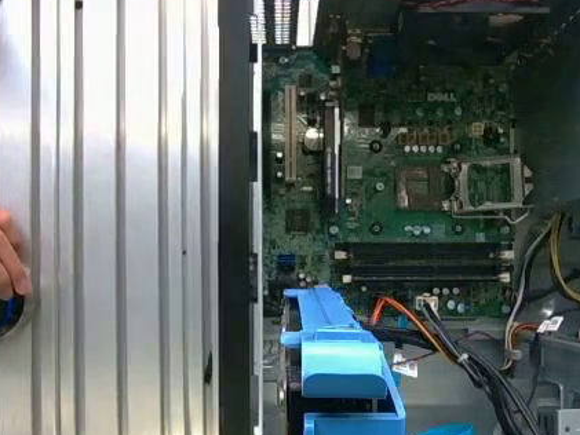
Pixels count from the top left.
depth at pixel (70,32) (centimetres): 53.2
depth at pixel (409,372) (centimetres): 44.1
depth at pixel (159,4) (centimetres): 53.7
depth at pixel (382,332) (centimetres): 43.9
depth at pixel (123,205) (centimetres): 51.8
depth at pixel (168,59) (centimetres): 53.1
